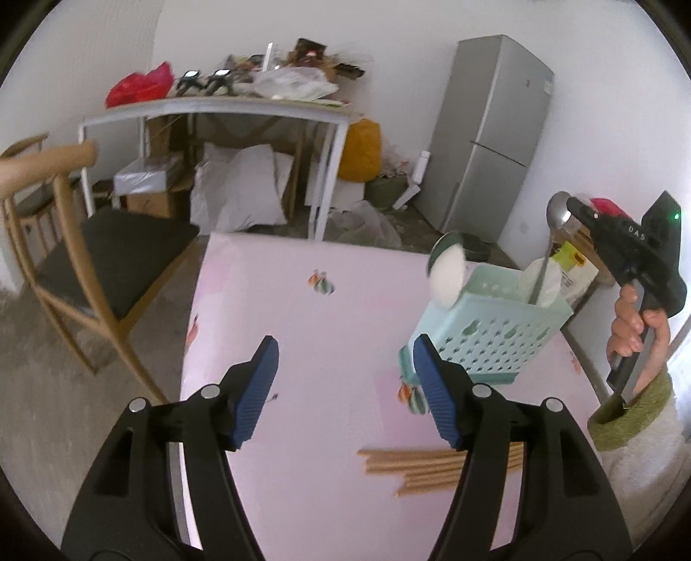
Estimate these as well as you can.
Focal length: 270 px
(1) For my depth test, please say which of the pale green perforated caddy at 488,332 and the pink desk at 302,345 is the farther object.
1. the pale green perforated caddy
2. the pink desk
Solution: 2
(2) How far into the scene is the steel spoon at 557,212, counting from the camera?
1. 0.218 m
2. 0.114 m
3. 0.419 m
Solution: 1
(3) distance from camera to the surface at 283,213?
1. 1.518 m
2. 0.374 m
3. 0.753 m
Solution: 1
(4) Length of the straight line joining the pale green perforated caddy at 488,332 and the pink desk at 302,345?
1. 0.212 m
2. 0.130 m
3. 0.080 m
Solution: 1
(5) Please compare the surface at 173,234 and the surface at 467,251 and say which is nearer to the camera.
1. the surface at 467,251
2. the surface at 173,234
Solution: 2
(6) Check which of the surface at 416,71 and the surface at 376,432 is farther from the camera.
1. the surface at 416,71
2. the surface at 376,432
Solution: 1
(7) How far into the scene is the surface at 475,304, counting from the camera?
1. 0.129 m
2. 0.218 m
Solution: 2
